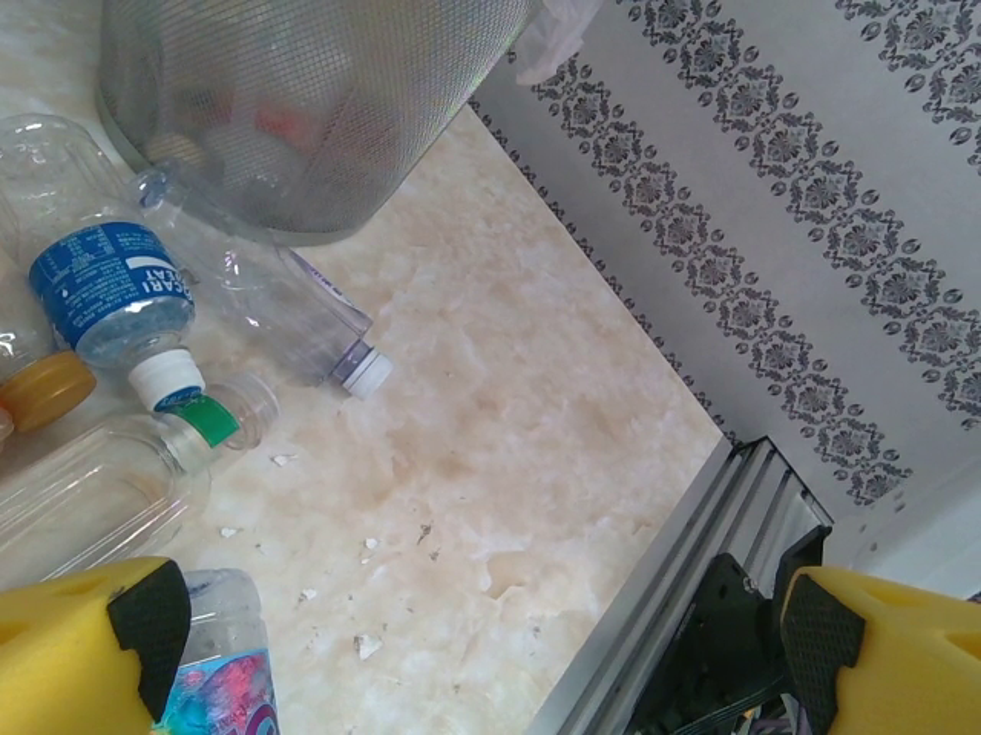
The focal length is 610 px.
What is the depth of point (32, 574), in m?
0.26
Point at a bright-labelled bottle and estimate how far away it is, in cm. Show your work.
Location: (114, 294)
Edge pixels: (38, 295), (146, 227)
Span in the image = sqrt((146 - 38)^2 + (295 - 227)^2) = 128 px
Actual span: about 5.9 cm
Depth = focal length * actual span / span in the image = 610 * 5.9 / 128 = 28.1 cm
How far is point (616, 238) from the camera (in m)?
0.73
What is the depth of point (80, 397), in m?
0.29
